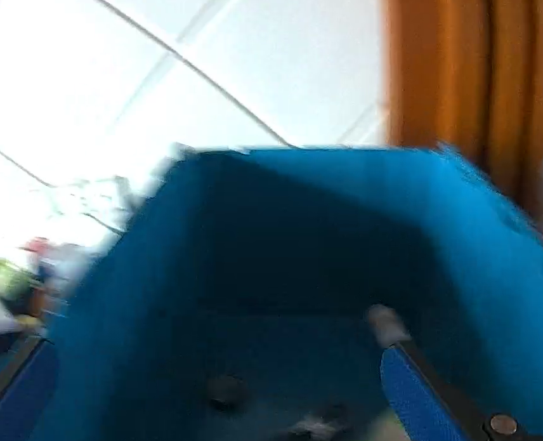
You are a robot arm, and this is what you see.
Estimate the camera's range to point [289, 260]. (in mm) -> about 622 millimetres
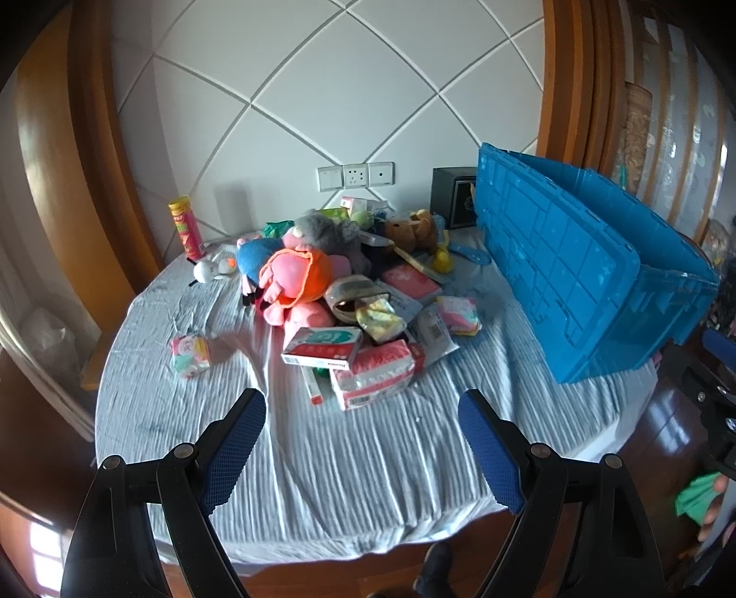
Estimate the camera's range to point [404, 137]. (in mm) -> about 802 millimetres
